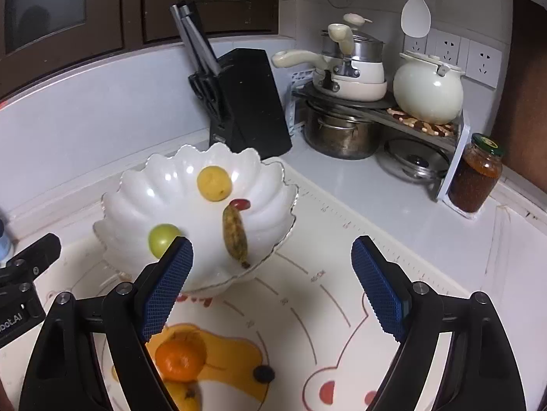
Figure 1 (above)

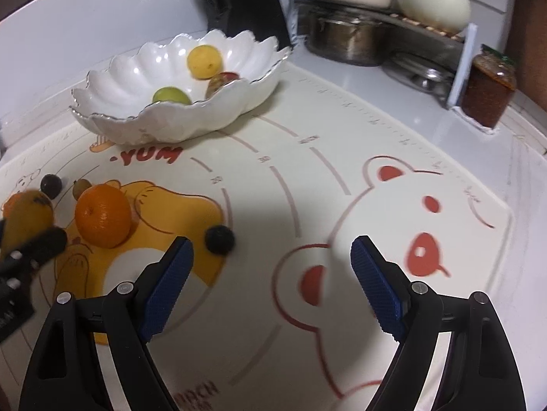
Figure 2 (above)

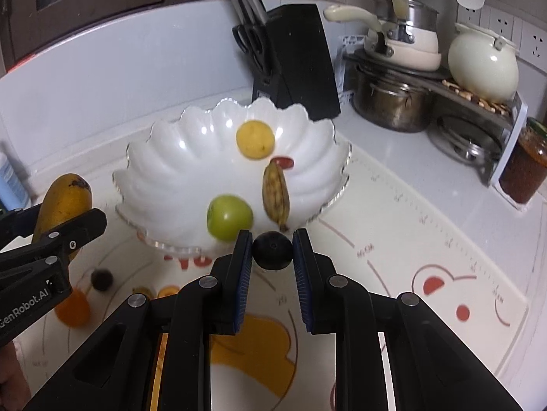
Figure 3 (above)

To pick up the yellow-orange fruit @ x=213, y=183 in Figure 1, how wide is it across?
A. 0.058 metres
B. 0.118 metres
A.
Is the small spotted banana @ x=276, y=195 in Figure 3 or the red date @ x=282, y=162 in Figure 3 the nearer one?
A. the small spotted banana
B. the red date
A.
